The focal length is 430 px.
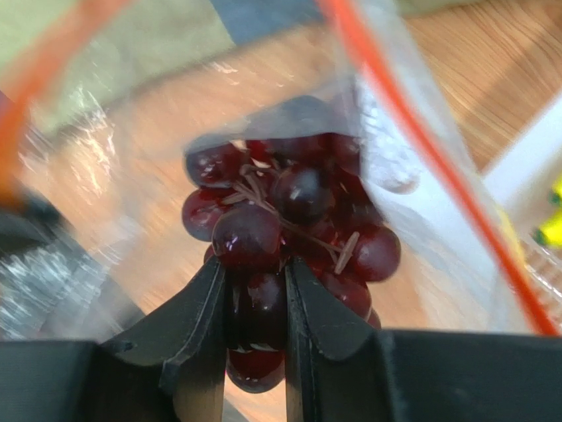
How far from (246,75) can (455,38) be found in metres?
0.162

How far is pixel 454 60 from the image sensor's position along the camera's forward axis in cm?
31.9

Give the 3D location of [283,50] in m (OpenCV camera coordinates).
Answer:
(0.001, -0.131, 0.352)

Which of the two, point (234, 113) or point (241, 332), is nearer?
point (241, 332)

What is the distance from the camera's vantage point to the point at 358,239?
0.486ft

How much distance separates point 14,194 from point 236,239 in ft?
0.193

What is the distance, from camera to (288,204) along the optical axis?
14.3 centimetres

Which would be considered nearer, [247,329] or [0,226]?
[0,226]

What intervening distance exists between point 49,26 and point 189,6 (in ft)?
0.345

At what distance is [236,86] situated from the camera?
0.361 m

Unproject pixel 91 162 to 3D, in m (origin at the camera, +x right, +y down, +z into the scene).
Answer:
(-0.179, -0.045, 0.393)

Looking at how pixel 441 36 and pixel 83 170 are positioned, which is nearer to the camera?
pixel 441 36

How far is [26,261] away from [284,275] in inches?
2.73

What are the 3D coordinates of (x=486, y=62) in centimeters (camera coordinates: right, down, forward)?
(14.6, -10.6, 31.3)

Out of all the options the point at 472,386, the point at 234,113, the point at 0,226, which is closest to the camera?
the point at 472,386

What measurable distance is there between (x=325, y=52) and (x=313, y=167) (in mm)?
225

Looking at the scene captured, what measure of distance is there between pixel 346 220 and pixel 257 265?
4.2cm

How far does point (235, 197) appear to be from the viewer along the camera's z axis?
152 mm

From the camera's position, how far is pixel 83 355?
0.037m

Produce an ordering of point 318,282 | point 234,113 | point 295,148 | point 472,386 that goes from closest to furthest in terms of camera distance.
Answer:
point 472,386 → point 318,282 → point 295,148 → point 234,113

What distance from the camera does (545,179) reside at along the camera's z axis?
0.218m

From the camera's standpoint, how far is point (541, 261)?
11.54 inches

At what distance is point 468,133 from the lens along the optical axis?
12.35 inches
